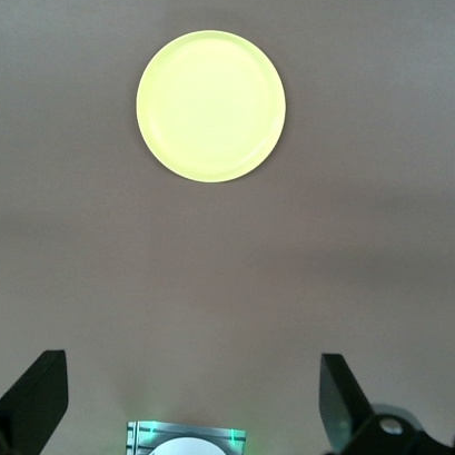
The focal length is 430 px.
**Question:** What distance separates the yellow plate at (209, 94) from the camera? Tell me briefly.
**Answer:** Seen from the camera, the yellow plate at (209, 94) lies at a depth of 21.4 inches.

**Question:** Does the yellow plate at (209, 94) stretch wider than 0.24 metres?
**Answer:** nope

